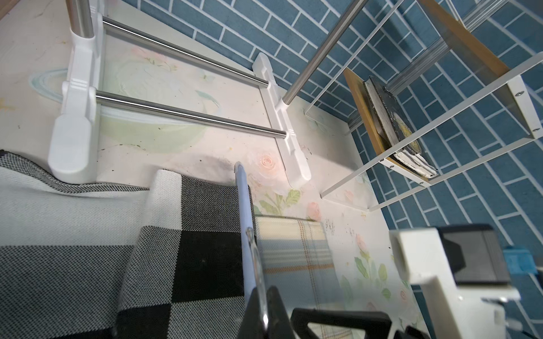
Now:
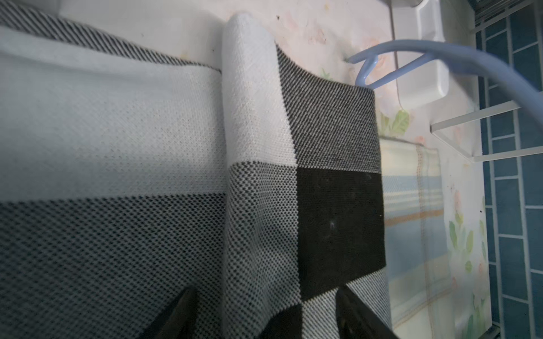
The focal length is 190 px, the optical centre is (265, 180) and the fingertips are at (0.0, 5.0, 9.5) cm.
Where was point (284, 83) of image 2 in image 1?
[185, 191]
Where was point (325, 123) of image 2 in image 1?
[208, 209]
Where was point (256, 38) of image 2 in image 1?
[165, 177]
